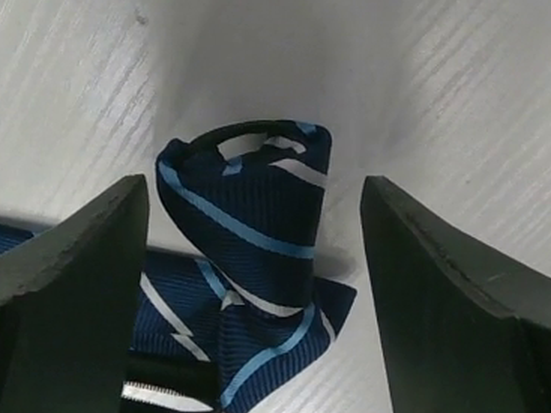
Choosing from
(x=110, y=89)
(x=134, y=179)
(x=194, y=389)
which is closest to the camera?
(x=134, y=179)

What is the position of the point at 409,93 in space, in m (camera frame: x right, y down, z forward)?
(0.038, -0.032, 0.163)

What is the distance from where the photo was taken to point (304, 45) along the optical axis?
157mm

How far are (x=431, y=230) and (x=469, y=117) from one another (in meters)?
0.071

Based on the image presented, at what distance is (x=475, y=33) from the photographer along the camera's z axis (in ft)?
0.511

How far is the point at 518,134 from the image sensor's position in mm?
168

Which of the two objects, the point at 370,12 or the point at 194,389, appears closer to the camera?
the point at 370,12

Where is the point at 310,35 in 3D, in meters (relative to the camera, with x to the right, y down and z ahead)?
(0.009, -0.047, 0.156)

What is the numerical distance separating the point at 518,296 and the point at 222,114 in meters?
0.105

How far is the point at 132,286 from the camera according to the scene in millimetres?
130

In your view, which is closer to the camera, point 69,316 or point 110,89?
point 69,316

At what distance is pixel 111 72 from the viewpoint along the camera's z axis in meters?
0.161

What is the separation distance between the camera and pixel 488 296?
0.267ft

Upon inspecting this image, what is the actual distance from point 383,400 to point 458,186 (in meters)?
0.085

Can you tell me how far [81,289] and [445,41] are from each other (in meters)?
0.115

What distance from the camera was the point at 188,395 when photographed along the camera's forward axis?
7.97 inches

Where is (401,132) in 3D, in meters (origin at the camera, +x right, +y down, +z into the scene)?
(0.036, -0.021, 0.168)

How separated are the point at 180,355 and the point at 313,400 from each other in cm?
5.1

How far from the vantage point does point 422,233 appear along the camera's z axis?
4.25 inches

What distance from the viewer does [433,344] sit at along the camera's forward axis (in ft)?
0.320

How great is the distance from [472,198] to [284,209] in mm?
65

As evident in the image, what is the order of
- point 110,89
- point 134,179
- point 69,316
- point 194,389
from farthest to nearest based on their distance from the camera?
1. point 194,389
2. point 110,89
3. point 134,179
4. point 69,316
